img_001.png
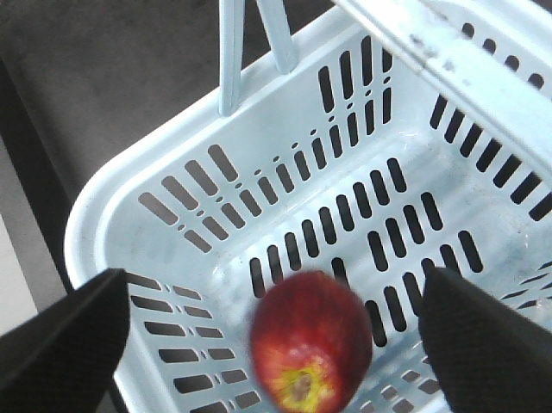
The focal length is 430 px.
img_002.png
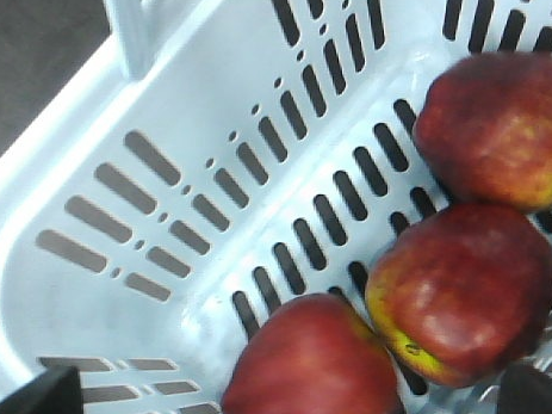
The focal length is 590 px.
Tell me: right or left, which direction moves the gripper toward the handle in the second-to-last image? right
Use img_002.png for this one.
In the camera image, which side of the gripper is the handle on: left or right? left
